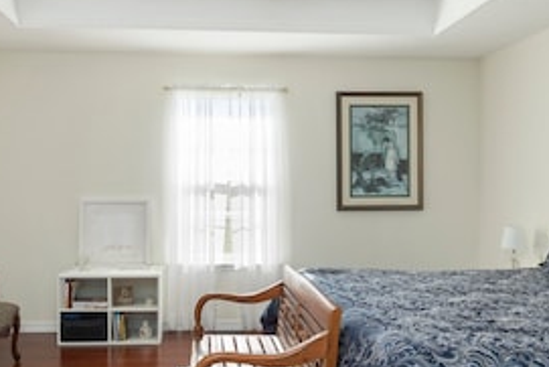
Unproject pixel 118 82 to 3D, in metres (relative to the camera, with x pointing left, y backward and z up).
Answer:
(1.33, -4.98, 0.86)

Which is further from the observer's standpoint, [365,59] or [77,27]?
[365,59]

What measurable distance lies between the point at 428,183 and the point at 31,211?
135 inches

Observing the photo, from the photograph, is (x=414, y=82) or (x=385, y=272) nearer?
(x=385, y=272)

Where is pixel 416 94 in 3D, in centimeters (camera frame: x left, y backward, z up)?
(-123, -532, 78)

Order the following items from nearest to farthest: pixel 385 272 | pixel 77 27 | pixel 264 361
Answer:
pixel 264 361
pixel 385 272
pixel 77 27

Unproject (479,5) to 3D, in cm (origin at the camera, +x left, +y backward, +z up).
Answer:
(-129, -390, 113)

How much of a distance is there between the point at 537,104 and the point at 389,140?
122 cm

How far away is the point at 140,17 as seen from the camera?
421cm

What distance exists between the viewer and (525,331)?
208 cm

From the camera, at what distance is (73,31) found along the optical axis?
427cm

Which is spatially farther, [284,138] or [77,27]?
[284,138]

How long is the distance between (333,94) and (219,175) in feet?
4.00

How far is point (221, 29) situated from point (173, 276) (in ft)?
6.77

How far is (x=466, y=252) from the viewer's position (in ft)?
17.8

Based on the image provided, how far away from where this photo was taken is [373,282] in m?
3.16

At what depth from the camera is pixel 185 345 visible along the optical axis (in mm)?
4533

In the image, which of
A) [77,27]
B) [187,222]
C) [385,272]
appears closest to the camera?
[385,272]

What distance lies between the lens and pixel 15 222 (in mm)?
4840

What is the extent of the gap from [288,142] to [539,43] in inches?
80.5

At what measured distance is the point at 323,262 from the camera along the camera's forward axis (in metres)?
5.25

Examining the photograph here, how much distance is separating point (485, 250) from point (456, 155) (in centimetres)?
87

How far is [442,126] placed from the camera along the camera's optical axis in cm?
538
